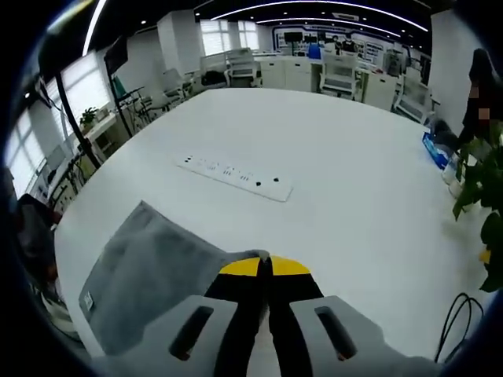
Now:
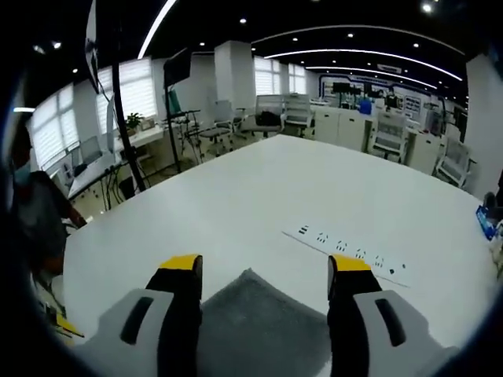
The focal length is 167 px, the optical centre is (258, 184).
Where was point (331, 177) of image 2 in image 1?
[236, 115]
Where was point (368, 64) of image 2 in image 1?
[323, 13]
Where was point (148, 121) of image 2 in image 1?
[102, 111]
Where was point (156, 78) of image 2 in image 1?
[102, 68]
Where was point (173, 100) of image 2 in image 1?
[117, 85]
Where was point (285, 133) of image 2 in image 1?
[230, 87]
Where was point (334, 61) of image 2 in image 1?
[285, 13]
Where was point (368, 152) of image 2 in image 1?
[320, 94]
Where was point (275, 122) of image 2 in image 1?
[221, 79]
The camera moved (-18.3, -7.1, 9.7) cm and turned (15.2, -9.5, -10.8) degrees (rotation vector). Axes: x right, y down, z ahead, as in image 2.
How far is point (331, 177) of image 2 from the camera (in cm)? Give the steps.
In image 1: (236, 115)
Lens distortion: too large to triangulate
Depth: about 50.3 cm
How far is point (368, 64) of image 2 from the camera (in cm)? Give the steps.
In image 1: (323, 13)
Lens distortion: too large to triangulate
Depth: about 363.1 cm
